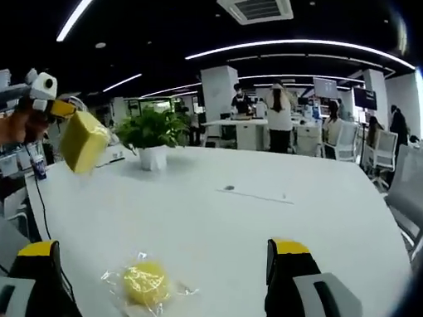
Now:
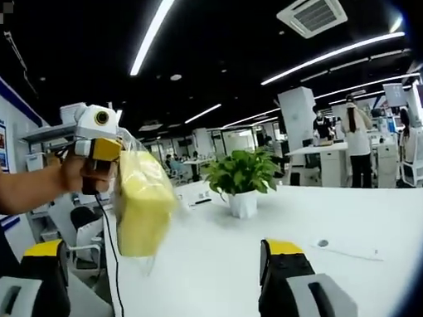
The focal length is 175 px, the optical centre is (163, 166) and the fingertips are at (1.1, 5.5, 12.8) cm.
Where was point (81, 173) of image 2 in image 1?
[27, 126]
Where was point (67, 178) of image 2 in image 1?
[15, 128]
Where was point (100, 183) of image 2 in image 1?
[40, 134]
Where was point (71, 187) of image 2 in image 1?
[17, 136]
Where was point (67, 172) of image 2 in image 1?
[15, 124]
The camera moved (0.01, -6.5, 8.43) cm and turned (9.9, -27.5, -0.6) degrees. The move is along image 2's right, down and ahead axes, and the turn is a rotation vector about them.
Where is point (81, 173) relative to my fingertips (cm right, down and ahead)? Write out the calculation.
In image 1: (27, 126)
Lens distortion: too large to triangulate
Estimated depth ~ 29.2 cm
Right of the camera ~ -14.9 cm
Down from the camera ~ 1.4 cm
From the fingertips = (right, down, depth) - fingertips = (-14.9, 1.4, 29.2) - (1.1, 5.5, 12.8) = (-16.0, -4.1, 16.4) cm
Between the fingers? no
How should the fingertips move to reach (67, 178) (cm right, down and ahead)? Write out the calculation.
In image 1: (15, 128)
Lens distortion: too large to triangulate
Estimated depth ~ 29.8 cm
Right of the camera ~ -18.4 cm
Down from the camera ~ 2.2 cm
From the fingertips = (right, down, depth) - fingertips = (-18.4, 2.2, 29.8) - (1.1, 5.5, 12.8) = (-19.5, -3.3, 17.0) cm
Between the fingers? no
